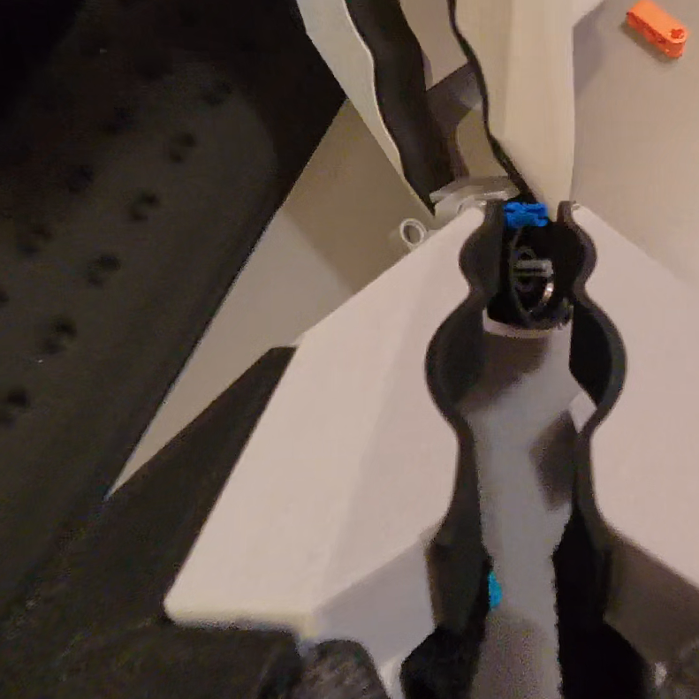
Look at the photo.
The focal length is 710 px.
Q1. I'm trying to figure out if the spot at x=463, y=673 or the spot at x=594, y=62 is closer to the camera. Which?
A1. The nearer one is the spot at x=463, y=673.

Q2. I'm trying to figure out if the spot at x=376, y=208 or the spot at x=697, y=307 is closer to the camera. Which?
A2. The nearer one is the spot at x=697, y=307.

Q3. I'm trying to figure out if the spot at x=511, y=379 or the spot at x=590, y=383 is closer to the camera. Which?
A3. The nearer one is the spot at x=590, y=383.

